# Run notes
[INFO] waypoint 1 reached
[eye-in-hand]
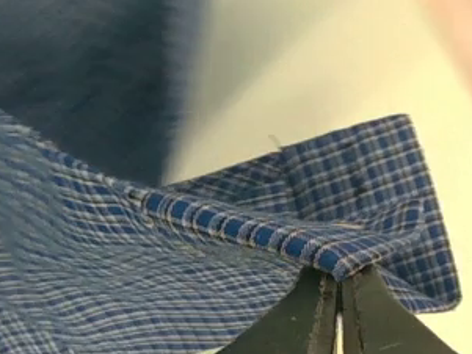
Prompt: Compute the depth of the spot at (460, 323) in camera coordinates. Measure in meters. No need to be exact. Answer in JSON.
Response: {"estimate_m": 0.48}

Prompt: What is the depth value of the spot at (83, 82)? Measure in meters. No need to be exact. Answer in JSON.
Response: {"estimate_m": 0.36}

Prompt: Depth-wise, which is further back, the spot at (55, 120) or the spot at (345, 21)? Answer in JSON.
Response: {"estimate": "spot at (345, 21)"}

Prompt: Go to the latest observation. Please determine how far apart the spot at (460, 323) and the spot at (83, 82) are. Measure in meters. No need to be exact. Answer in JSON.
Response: {"estimate_m": 0.34}

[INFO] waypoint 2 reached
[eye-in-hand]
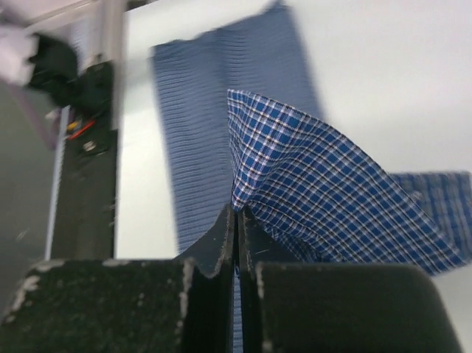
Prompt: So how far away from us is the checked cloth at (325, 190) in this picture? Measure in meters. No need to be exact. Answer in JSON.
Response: {"estimate_m": 0.15}

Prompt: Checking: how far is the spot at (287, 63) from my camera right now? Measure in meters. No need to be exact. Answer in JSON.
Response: {"estimate_m": 0.47}

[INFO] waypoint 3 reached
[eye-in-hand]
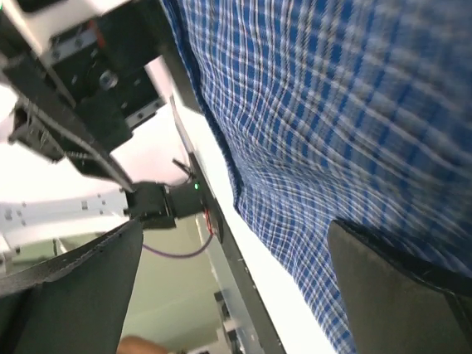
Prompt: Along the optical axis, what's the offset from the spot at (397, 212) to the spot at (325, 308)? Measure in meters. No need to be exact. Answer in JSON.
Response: {"estimate_m": 0.06}

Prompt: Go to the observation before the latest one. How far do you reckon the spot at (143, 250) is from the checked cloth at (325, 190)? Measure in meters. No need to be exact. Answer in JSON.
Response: {"estimate_m": 0.37}

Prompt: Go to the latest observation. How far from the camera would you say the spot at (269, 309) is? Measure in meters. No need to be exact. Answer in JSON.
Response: {"estimate_m": 0.39}

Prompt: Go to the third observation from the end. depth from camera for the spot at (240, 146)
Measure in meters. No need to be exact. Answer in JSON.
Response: {"estimate_m": 0.40}

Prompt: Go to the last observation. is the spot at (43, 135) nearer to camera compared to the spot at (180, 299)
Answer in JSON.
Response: {"estimate": true}

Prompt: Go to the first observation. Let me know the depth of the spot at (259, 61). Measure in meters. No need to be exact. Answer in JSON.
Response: {"estimate_m": 0.40}

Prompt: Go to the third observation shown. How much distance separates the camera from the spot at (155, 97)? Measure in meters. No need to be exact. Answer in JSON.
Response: {"estimate_m": 0.31}

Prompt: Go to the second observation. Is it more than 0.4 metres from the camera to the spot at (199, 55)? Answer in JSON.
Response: {"estimate": true}

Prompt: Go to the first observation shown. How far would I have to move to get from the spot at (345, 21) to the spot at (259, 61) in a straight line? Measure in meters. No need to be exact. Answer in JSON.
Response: {"estimate_m": 0.07}

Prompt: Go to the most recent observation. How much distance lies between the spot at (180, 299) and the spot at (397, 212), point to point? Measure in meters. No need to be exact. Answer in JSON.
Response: {"estimate_m": 1.84}

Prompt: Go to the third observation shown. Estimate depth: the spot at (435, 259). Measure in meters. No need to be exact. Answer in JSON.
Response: {"estimate_m": 0.09}

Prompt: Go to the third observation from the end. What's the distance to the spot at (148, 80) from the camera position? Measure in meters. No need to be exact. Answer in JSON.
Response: {"estimate_m": 0.36}

